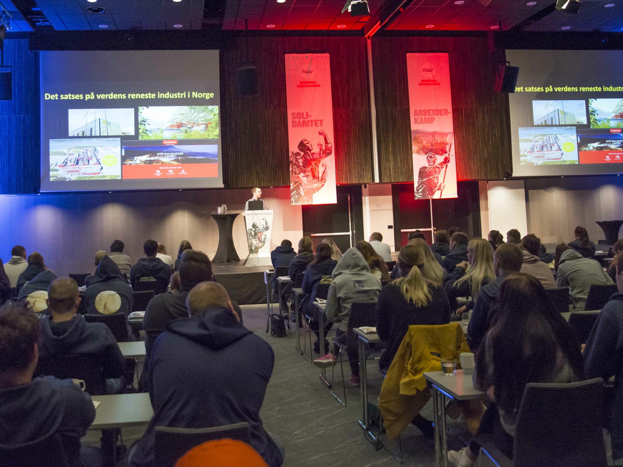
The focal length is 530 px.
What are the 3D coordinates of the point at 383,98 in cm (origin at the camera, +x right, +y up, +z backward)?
(159, 301, -1199)

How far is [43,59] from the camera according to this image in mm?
10527

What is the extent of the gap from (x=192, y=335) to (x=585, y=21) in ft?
43.4

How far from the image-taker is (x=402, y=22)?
11.7 metres

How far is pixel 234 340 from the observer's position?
197cm

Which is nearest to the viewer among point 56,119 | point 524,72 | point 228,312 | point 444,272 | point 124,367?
point 228,312

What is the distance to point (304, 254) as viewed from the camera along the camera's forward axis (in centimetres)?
645

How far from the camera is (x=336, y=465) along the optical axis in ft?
10.5

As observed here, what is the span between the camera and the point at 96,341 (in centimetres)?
257

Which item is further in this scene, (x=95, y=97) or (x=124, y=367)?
(x=95, y=97)

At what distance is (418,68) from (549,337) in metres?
10.7

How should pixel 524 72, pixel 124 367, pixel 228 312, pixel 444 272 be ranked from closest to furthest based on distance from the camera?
pixel 228 312
pixel 124 367
pixel 444 272
pixel 524 72

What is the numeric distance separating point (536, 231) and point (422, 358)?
37.0 ft

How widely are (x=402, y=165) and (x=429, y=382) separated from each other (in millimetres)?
9537

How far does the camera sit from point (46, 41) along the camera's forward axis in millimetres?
10797

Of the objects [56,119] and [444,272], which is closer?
[444,272]

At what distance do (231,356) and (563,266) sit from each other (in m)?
4.14

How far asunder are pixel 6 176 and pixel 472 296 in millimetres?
9914

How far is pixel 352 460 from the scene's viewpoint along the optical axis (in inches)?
129

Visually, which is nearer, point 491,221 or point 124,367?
point 124,367

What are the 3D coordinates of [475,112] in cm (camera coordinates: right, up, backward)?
(372, 276, -1237)

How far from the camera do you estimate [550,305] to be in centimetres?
227

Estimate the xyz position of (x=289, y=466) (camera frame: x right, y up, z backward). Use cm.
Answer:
(-14, -140, -319)
